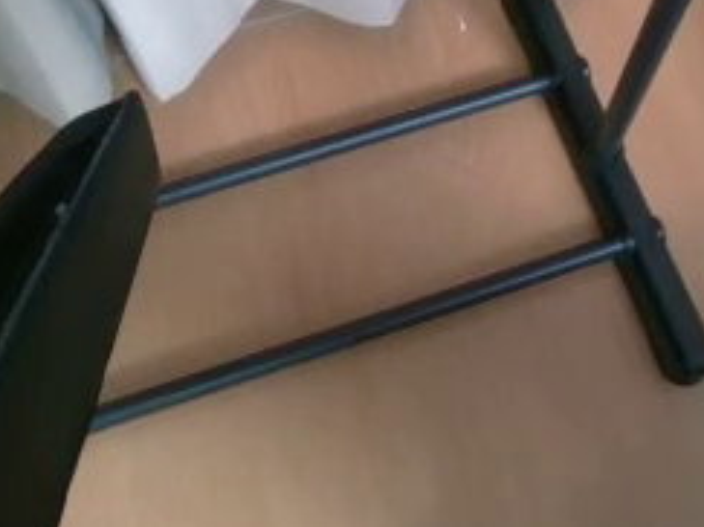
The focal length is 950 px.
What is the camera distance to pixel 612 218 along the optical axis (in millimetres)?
796

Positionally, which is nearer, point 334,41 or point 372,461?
point 372,461

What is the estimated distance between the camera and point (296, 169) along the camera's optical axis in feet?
2.771

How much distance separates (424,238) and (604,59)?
0.248 m

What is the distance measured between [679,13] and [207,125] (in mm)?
443

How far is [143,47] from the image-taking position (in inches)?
29.48

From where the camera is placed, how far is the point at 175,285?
81.8 centimetres

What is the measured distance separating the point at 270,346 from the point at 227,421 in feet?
0.223

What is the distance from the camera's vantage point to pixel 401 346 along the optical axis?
0.792m

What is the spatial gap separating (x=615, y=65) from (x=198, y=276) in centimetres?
42.5

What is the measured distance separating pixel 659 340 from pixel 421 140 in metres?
0.269

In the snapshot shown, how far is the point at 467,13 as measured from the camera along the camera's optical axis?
2.898ft

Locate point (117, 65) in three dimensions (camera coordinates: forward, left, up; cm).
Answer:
(82.2, 20.1, 17.2)

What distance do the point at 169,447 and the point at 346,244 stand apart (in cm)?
21.5

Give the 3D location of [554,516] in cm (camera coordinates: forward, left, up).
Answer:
(74.3, -15.7, -19.5)

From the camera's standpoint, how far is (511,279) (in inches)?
30.96

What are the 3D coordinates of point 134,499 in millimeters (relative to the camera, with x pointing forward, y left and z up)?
(769, 166, -180)

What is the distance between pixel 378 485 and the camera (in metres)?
0.759

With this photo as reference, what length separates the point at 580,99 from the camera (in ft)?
2.699
